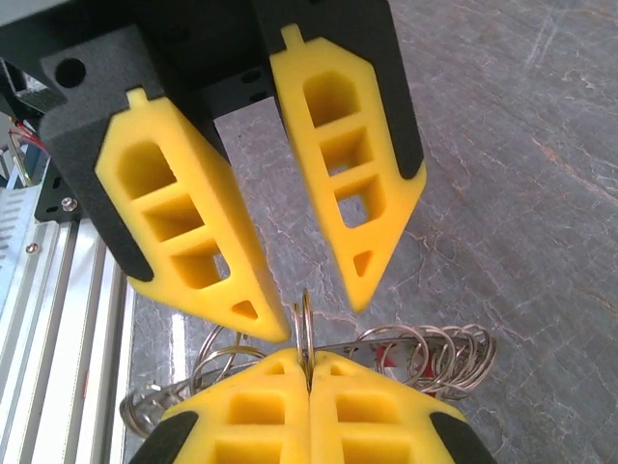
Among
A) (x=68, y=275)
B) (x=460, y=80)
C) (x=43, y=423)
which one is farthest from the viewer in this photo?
(x=460, y=80)

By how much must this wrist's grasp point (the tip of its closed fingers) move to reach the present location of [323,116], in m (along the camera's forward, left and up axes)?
(0.000, -0.002, 0.063)

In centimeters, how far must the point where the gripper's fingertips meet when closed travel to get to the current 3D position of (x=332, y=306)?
19.7

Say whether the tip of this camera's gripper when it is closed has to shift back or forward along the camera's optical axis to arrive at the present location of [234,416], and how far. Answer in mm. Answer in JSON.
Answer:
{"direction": "back", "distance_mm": 24}

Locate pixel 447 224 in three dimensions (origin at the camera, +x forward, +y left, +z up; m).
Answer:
(0.322, -0.115, 0.004)

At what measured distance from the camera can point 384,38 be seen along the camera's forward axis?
0.259ft

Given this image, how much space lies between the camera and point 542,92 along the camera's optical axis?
0.410 meters

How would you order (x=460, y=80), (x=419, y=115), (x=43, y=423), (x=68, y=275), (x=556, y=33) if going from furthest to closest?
(x=556, y=33) > (x=460, y=80) > (x=419, y=115) > (x=68, y=275) > (x=43, y=423)

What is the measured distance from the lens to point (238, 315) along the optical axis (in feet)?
0.296

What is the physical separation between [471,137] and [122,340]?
1.200 feet

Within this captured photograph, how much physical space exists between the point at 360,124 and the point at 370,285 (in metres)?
0.038

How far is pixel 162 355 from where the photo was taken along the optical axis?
0.908ft

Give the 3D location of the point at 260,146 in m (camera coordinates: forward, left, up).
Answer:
(0.394, 0.055, 0.086)

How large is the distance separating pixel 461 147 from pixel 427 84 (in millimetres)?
105

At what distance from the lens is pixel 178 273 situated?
0.282ft

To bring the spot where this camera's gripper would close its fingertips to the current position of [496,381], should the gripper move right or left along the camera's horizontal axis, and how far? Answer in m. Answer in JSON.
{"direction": "right", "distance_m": 0.122}

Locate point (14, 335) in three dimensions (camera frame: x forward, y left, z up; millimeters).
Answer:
(294, 234, -84)

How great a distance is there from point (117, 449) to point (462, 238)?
0.295m

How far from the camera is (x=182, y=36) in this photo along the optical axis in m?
0.090

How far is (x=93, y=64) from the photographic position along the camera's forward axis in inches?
3.04

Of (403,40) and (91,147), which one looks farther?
(403,40)

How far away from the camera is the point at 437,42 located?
478mm

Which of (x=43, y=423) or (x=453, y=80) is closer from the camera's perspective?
(x=43, y=423)

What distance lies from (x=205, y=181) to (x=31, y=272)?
334mm

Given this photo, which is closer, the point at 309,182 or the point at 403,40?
the point at 309,182

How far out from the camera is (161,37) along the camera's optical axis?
3.45 inches

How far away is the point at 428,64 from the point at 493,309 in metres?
0.312
